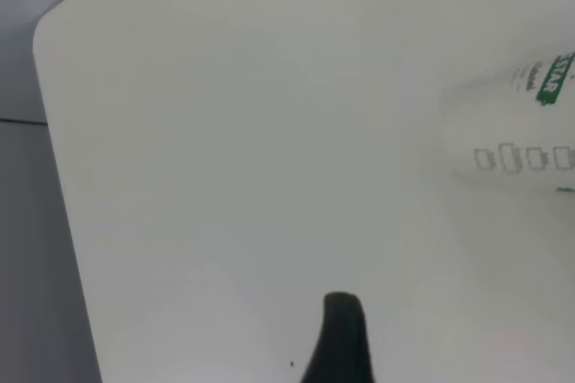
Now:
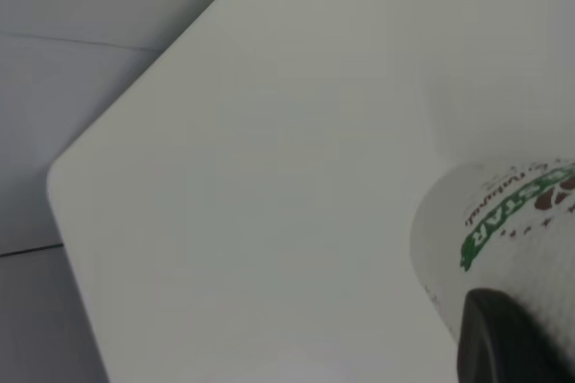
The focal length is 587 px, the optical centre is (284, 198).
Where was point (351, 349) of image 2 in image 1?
[301, 215]
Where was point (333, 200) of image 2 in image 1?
[310, 80]
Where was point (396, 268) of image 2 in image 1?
[355, 144]
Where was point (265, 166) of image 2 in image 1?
[253, 44]
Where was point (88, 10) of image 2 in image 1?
out of view
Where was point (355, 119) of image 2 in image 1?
[344, 8]
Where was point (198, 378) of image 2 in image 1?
[150, 238]
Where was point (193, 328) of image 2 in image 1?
[154, 191]
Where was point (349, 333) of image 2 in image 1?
[302, 200]
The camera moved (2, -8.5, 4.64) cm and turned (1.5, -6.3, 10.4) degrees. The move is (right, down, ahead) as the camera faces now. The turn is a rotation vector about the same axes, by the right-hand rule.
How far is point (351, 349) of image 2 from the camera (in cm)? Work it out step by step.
In image 1: (301, 215)
Lens distortion: small
Without the rotation = (301, 215) rotated by (-1.5, 6.3, -10.4) degrees = (370, 221)
Parallax in y = 221 − 349 = -128 px
Pixels from centre = 221 − 198 = 23 px
Depth = (focal length × move down − pixels from centre × move ahead) ÷ parallax = (587 × (-8.5) − 23 × 4.64) ÷ (-128) = (-4989.5 − 106.72) ÷ (-128) = -5096.22 ÷ (-128) = 39.8 cm
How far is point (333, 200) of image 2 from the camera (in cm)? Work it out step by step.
In image 1: (310, 80)
Lens distortion: small
Without the rotation = (310, 80) rotated by (-1.5, 6.3, -10.4) degrees = (354, 86)
Parallax in y = 86 − 200 = -114 px
Pixels from centre = 86 − 198 = -112 px
Depth = (focal length × move down − pixels from centre × move ahead) ÷ parallax = (587 × (-8.5) − (-112) × 4.64) ÷ (-114) = (-4989.5 − (-519.68)) ÷ (-114) = -4469.82 ÷ (-114) = 39.2 cm
